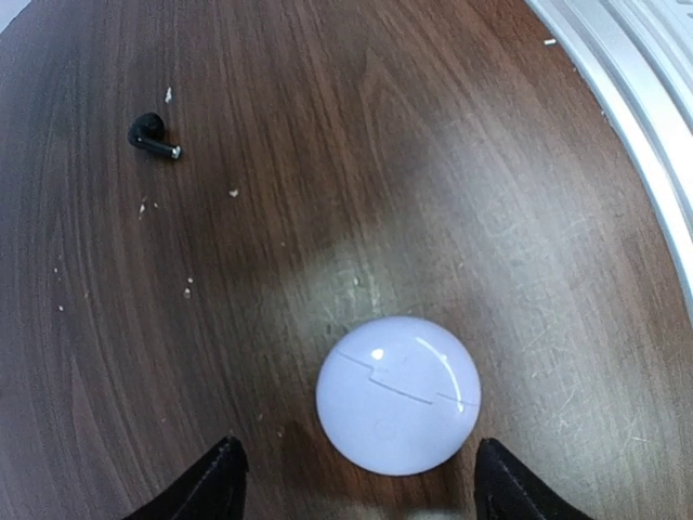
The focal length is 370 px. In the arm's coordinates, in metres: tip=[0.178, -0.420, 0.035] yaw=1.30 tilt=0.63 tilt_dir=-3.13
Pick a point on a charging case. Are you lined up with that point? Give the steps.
Charging case: pixel (399, 393)
Where the gripper would land if lowered straight down: (363, 454)
Error right in the image ~ 0.010 m
Error up in the image ~ 0.019 m
Image right, in the arm's axes = (cos(yaw), sin(yaw)) = (cos(1.30), sin(1.30)) = (0.267, 0.964)
Image up, in the arm's axes = (-sin(yaw), cos(yaw)) = (-0.964, 0.267)
Move = error right * image right + error up * image up = 0.010 * (0.267, 0.964) + 0.019 * (-0.964, 0.267) = (-0.016, 0.015) m
Goal = tip + move = (0.178, -0.420) + (-0.016, 0.015) = (0.162, -0.405) m
Distance to move = sqrt((-0.016)**2 + 0.015**2) = 0.022 m
Lined up (within 0.02 m)? 0.022 >= 0.02, so no
